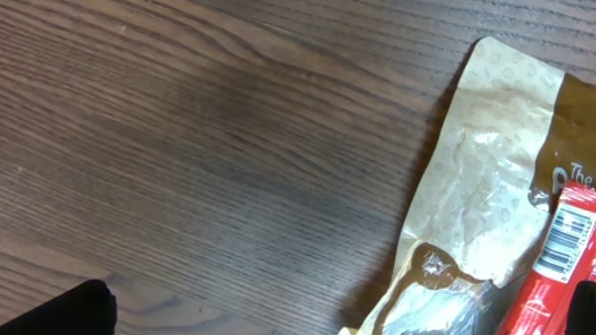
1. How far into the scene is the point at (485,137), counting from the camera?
19 cm
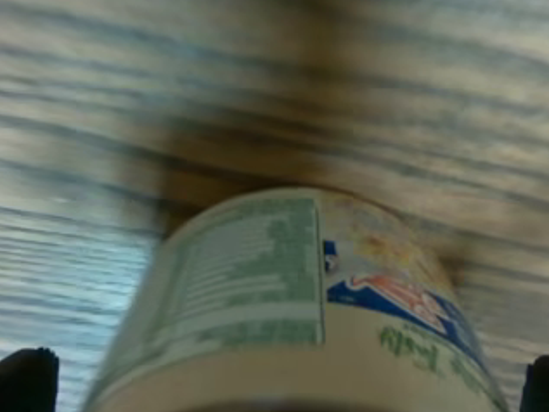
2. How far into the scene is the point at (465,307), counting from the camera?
12 cm
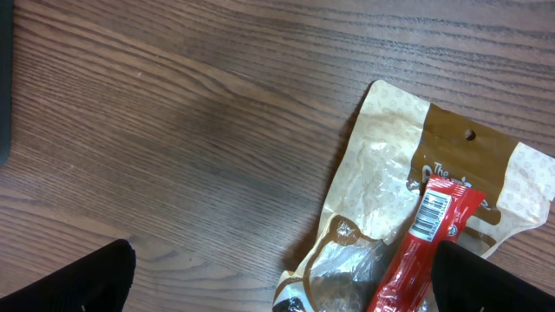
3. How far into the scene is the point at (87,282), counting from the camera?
7 cm
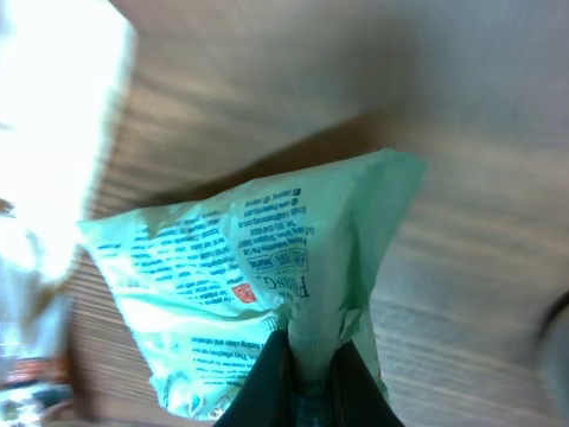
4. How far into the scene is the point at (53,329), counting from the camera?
19 cm
